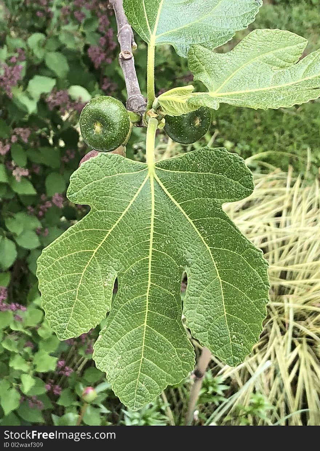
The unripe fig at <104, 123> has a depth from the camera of 39.8 centimeters.
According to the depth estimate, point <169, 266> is 40.7 centimeters from the camera.
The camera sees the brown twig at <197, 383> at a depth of 71.7 centimeters.
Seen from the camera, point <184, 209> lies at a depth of 40.3 centimeters.
